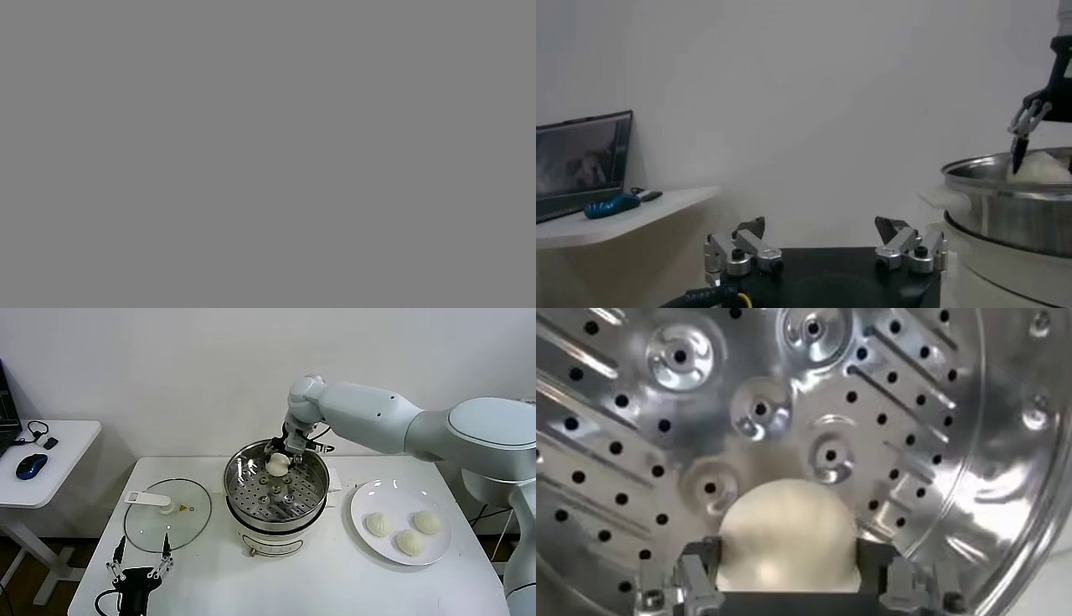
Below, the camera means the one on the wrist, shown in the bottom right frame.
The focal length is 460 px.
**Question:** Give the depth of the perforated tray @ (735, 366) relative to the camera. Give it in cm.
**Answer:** About 23.4cm

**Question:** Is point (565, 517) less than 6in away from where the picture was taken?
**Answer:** Nope

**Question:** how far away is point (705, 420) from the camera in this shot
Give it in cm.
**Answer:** About 23.8cm

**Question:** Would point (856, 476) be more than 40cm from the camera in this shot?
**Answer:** Nope

